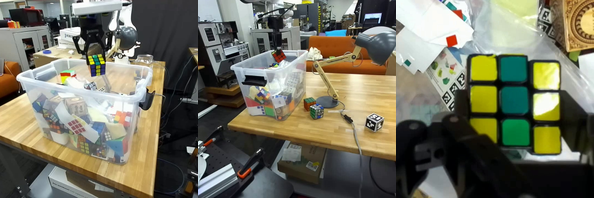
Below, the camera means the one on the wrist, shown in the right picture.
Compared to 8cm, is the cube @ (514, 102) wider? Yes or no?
no
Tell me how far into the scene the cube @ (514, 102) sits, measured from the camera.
14.2cm
